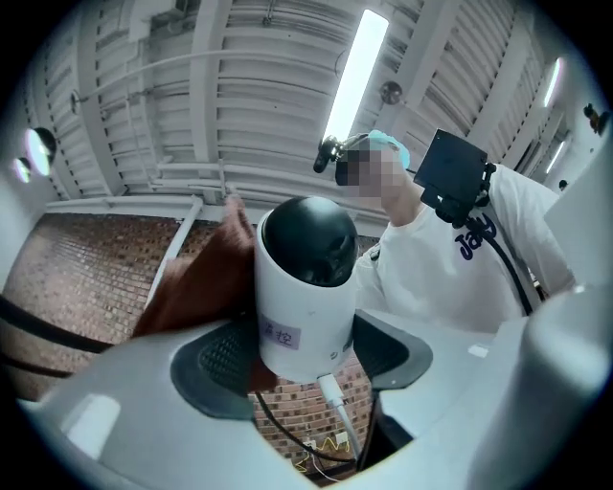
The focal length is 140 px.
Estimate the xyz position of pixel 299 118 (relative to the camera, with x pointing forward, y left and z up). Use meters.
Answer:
(1.250, 0.068, 1.298)

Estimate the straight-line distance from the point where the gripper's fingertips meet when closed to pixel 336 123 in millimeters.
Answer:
1213

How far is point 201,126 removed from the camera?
3.059 ft

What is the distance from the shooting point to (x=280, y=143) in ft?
4.739

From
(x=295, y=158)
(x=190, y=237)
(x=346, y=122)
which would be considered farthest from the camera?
(x=295, y=158)

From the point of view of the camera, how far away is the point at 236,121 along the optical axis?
118.1cm

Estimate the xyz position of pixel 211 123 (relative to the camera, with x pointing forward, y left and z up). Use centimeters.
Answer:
(103.4, 93.0, 115.8)

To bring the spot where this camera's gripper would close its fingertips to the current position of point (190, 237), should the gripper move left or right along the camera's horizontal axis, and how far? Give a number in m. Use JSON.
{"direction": "left", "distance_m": 1.194}

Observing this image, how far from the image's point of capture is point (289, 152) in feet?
5.066

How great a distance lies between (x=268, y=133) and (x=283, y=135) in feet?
0.557

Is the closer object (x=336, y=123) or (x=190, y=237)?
(x=336, y=123)

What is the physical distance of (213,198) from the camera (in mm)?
1545

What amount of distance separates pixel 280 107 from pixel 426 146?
6.427 feet

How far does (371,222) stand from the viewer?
7.513ft

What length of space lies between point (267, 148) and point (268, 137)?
0.444ft

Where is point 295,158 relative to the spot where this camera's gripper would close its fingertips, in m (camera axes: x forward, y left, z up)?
(1.496, 0.133, 1.058)

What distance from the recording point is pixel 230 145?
4.536 feet

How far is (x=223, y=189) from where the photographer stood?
1363 mm

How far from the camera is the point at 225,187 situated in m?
1.368

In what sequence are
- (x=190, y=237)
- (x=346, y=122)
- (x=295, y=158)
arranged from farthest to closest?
(x=295, y=158)
(x=190, y=237)
(x=346, y=122)

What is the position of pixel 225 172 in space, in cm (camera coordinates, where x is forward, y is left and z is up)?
(158.0, 100.5, 86.2)

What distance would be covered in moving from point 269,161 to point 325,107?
2.859ft

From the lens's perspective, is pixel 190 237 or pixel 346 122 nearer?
pixel 346 122

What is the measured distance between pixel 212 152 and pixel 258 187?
649 mm

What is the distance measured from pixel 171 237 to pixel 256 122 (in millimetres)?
1498
